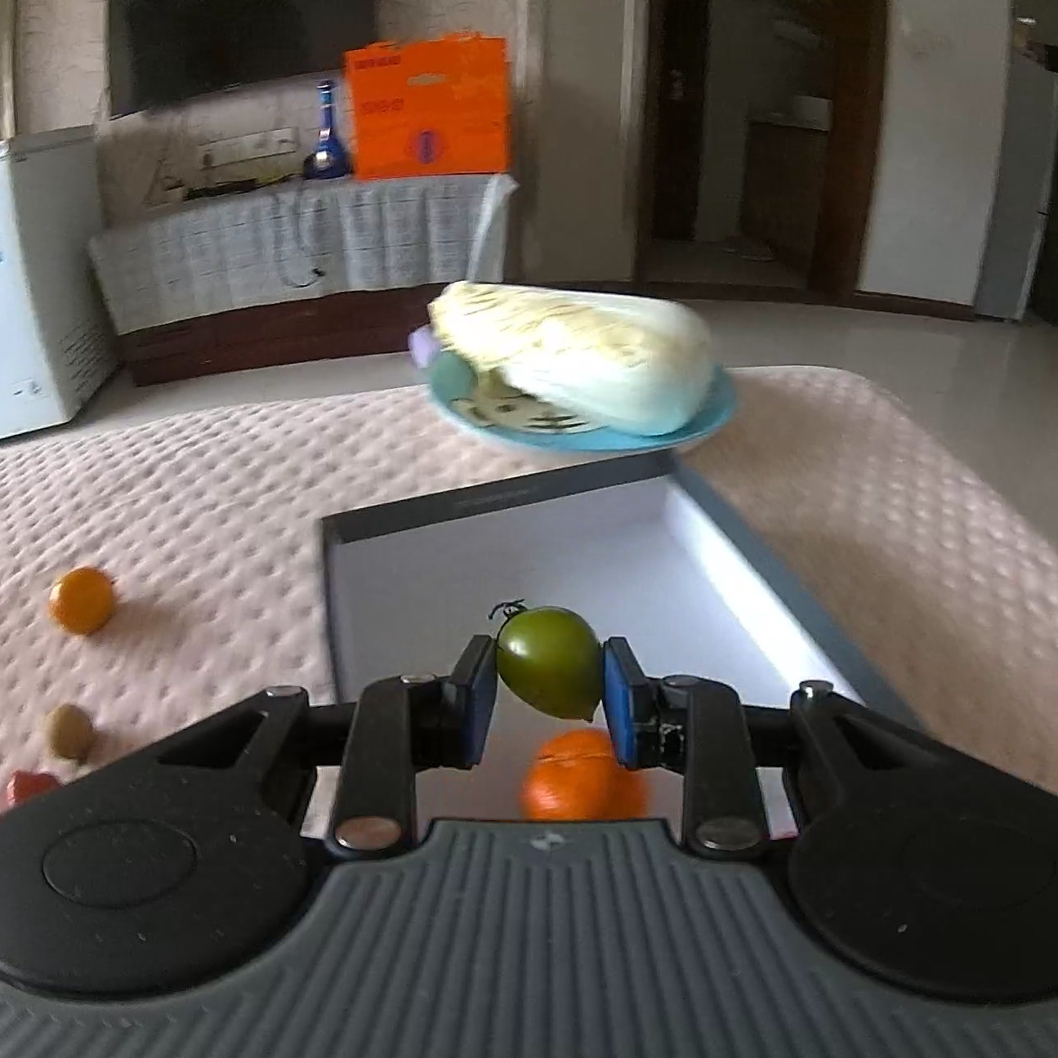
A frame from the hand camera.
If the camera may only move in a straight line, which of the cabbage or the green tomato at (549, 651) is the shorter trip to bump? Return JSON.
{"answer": "the green tomato"}

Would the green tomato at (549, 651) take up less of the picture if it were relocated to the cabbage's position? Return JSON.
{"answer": "yes"}

